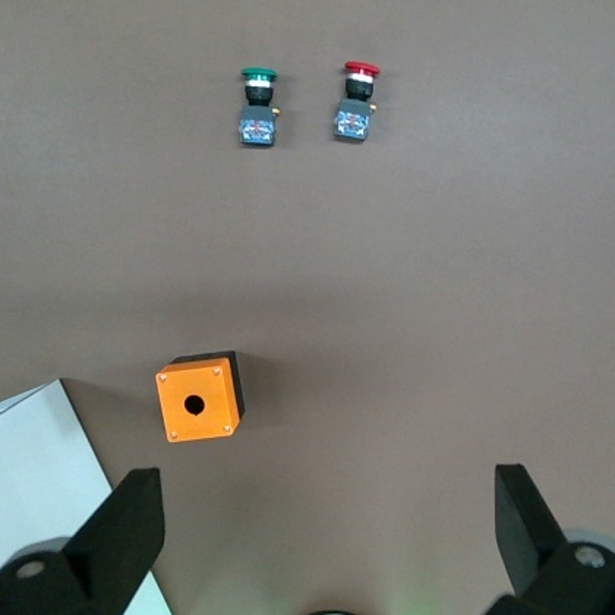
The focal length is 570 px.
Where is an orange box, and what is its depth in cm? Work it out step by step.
Location: (198, 385)
Opposite edges: (193, 356), (207, 437)
Span in pixels = sqrt((207 - 193)**2 + (437 - 356)**2) = 82 px
Real span ~ 8.9 cm
Distance = focal length * real span / span in pixels = 570 * 8.9 / 82 = 61.9 cm
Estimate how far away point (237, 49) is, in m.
0.616
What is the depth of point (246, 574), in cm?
70.0
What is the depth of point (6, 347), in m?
0.661
